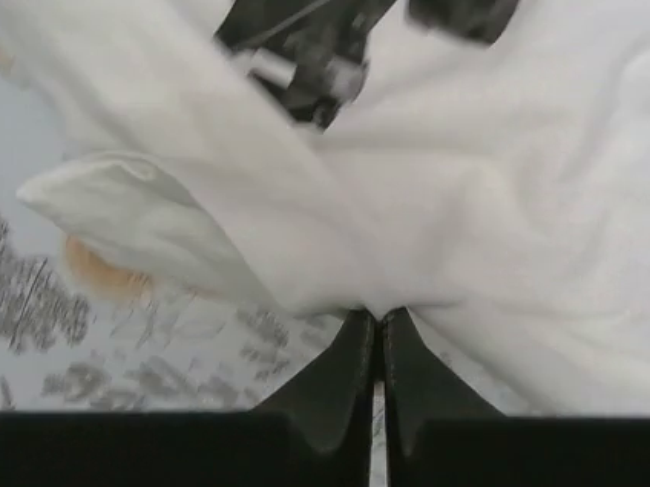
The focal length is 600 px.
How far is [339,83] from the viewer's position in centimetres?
23.2

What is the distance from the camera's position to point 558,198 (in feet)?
0.759

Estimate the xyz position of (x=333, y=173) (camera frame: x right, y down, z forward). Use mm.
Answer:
(4, -27, 237)

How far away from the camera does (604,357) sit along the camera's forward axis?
241 millimetres

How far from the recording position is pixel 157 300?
0.268 metres

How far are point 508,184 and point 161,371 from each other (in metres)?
0.171

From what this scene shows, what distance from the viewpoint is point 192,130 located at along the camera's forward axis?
0.725 ft

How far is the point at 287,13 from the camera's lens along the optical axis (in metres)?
0.229

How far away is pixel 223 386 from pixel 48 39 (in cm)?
15.6

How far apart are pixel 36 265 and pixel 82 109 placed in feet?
0.247

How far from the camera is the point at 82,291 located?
0.272m

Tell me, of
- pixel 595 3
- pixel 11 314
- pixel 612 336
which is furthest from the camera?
pixel 11 314

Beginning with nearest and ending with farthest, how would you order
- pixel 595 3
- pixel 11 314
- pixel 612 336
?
pixel 595 3 → pixel 612 336 → pixel 11 314

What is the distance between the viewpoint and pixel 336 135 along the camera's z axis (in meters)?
0.236

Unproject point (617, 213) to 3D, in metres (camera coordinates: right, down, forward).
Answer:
(0.117, -0.012, 0.230)

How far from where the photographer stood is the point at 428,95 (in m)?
0.229

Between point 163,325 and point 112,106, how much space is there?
0.321ft

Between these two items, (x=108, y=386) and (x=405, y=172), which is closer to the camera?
(x=405, y=172)

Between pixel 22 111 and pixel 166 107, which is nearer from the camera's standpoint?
pixel 166 107

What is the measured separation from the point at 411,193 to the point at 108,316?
0.469 feet

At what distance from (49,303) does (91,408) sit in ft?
0.170

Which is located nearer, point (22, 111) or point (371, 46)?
point (371, 46)

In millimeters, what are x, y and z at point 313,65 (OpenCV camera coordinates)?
(-4, -69, 231)
